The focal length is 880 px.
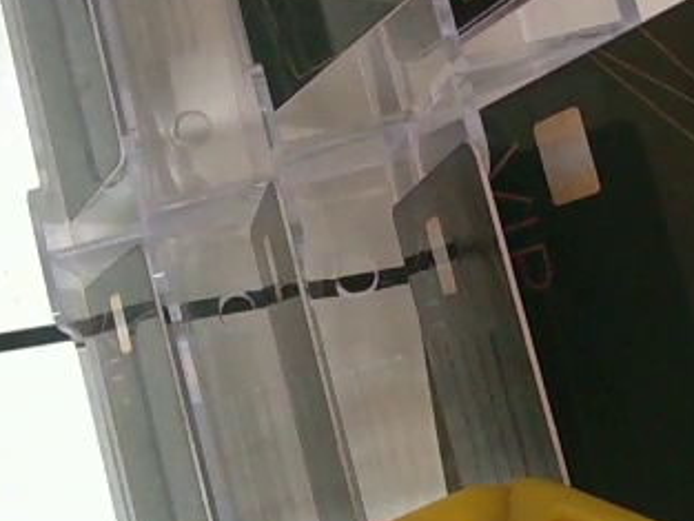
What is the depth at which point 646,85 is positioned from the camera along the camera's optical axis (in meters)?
0.09

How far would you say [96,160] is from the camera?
0.20 metres

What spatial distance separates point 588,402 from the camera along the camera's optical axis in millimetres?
110

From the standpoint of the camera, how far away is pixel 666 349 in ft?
0.32

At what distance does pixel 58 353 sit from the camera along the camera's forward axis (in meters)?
0.20

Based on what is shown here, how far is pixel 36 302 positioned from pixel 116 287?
0.02 m

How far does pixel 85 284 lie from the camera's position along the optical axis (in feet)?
0.65

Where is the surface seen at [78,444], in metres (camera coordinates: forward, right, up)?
(0.198, -0.056, -0.039)

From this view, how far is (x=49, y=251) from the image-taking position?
7.90 inches

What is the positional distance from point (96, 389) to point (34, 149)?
0.05 metres

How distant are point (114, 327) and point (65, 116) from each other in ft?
0.15

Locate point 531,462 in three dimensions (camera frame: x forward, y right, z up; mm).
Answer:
(107, 23, -25)

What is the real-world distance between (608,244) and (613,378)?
0.055 feet

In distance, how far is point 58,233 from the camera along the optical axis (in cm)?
20.0

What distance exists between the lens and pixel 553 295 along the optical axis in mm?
112

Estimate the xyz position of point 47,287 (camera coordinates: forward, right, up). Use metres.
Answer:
(0.201, -0.063, -0.005)

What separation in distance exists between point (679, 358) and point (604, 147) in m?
0.03

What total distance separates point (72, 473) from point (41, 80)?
8.5 cm
